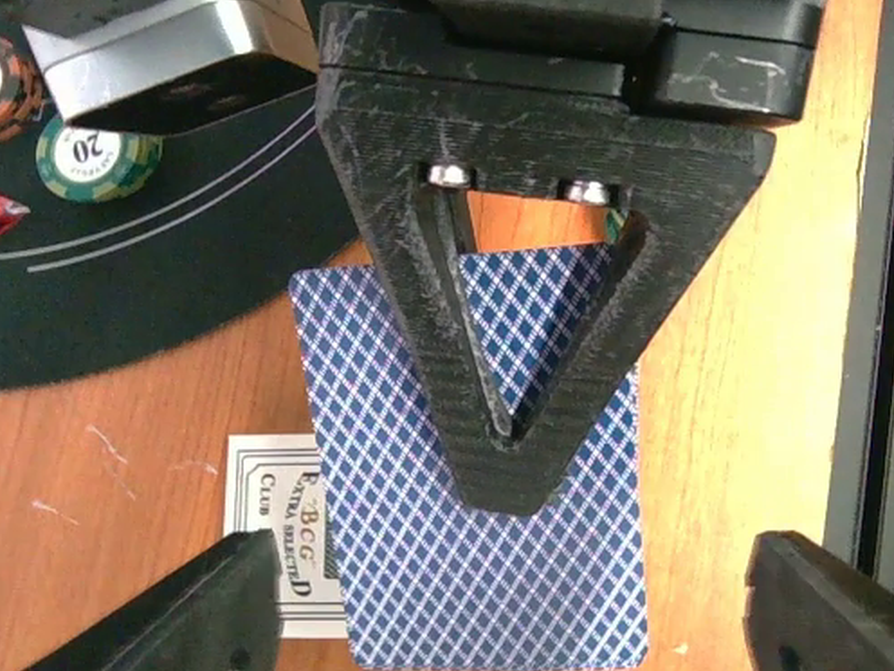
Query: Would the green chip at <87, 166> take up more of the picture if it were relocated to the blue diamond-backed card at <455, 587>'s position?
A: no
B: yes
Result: B
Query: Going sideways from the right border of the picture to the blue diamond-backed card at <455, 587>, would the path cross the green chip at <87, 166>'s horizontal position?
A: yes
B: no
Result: B
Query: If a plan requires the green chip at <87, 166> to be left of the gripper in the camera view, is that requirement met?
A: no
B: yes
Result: B
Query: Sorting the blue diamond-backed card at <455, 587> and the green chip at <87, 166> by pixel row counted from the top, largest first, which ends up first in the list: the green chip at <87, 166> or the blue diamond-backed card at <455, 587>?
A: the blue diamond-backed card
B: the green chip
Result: A
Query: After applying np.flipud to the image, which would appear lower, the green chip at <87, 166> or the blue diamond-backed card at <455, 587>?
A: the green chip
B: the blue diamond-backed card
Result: A
